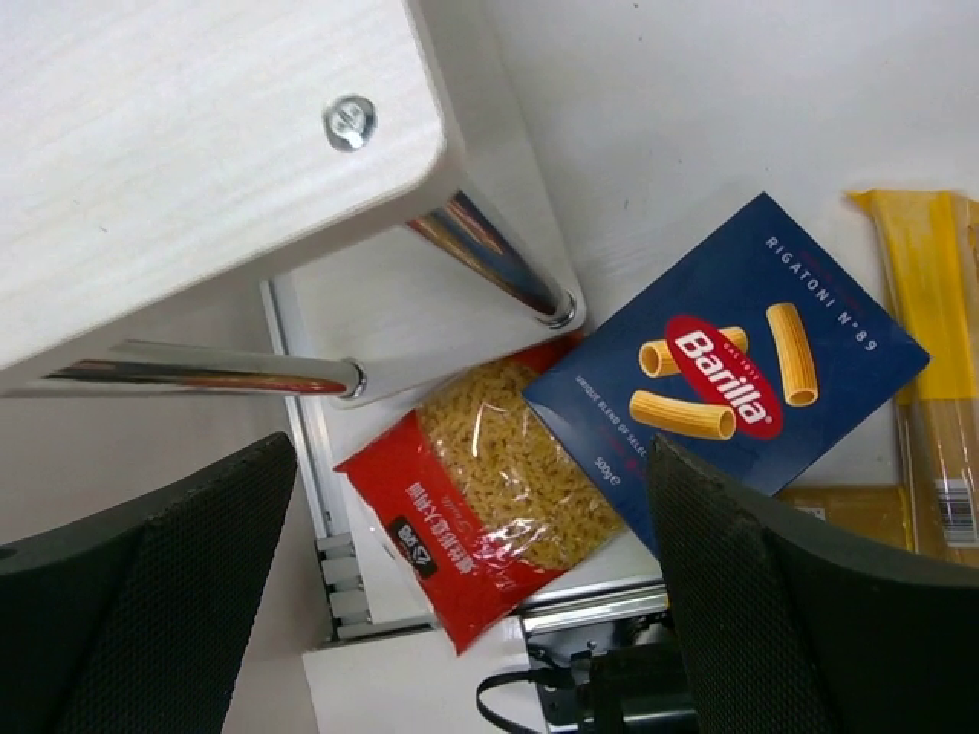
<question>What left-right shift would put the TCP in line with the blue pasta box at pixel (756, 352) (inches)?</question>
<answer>right by 6.3 in</answer>
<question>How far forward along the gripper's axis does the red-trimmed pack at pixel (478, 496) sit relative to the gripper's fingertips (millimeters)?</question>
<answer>124 mm</answer>
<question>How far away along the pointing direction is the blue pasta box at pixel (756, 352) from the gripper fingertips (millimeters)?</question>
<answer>149 mm</answer>
